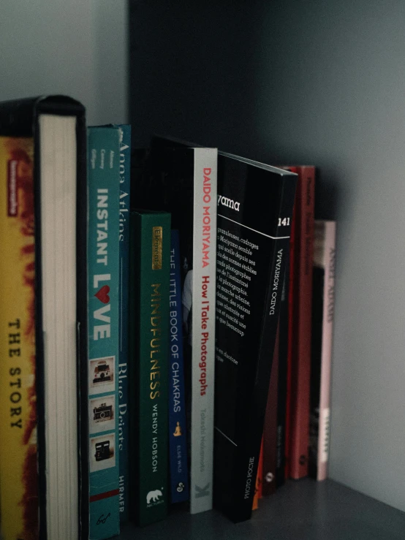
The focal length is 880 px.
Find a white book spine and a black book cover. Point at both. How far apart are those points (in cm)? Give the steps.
White book spine: pixel (202, 326), depth ≈ 49.6 cm
Black book cover: pixel (246, 319), depth ≈ 47.7 cm
Offset across the image ≈ 2.5 cm
Depth offset = 49.6 - 47.7 = 1.9 cm
Distance = √(offset across the image² + depth offset²) = √(2.5² + 1.9²) = 3.1 cm
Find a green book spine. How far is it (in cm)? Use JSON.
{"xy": [150, 362], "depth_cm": 48.3}
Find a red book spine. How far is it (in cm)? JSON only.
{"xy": [302, 321], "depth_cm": 52.5}
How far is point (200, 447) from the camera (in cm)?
50.3
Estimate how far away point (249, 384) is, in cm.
48.0
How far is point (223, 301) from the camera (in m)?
0.495
